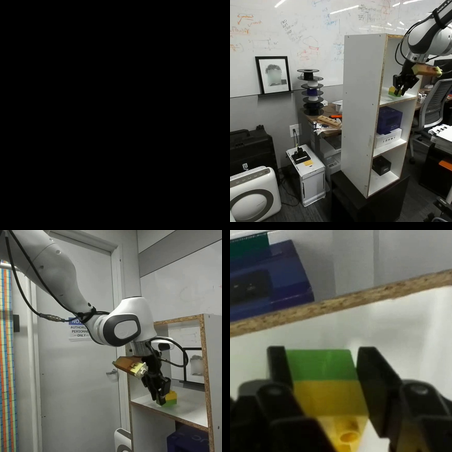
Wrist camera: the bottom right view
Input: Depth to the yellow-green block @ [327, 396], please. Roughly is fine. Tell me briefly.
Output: The yellow-green block @ [327, 396] is at a depth of 15 centimeters.
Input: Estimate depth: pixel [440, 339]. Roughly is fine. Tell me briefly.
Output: Pixel [440, 339] lies at roughly 21 centimeters from the camera.
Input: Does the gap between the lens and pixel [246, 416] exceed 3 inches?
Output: yes
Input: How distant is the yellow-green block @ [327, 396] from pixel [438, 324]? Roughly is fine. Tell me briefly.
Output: The direct distance between pixel [438, 324] and the yellow-green block @ [327, 396] works out to 8 centimeters.
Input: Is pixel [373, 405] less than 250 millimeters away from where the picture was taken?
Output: yes
